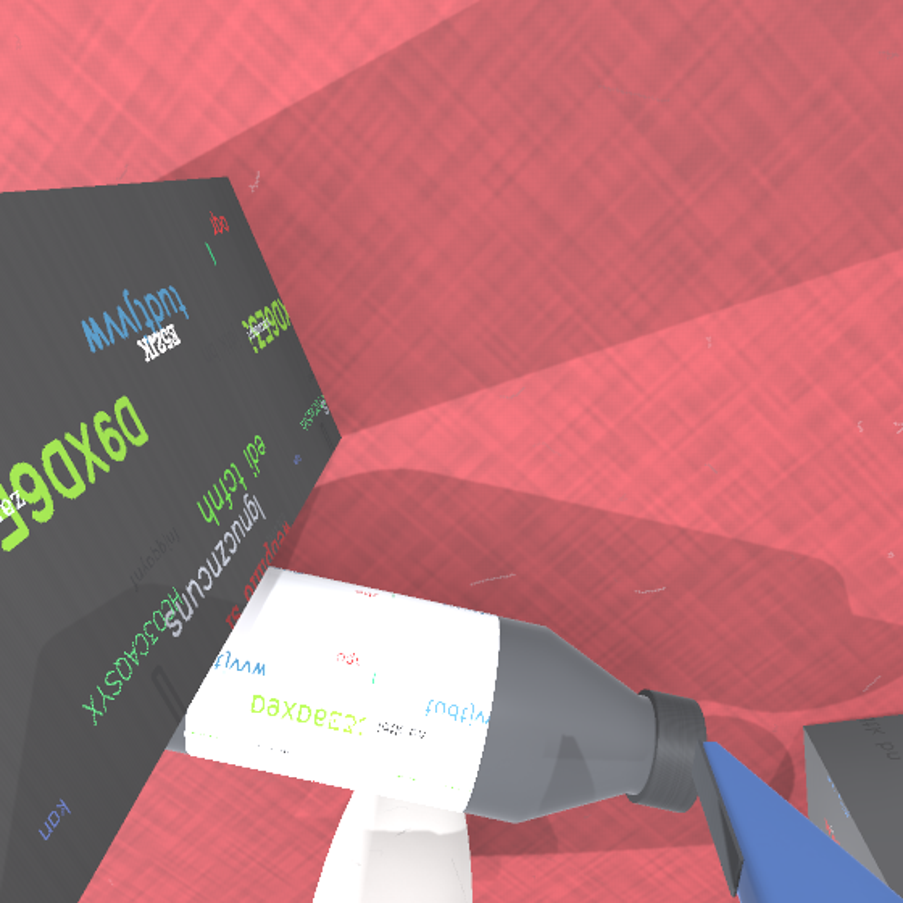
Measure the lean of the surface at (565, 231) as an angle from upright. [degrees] 90°
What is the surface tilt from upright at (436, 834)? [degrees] 5°
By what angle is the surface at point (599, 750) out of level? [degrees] 37°
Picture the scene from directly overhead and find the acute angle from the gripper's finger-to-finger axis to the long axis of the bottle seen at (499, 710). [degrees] 13°
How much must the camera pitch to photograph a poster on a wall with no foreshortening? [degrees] 69°
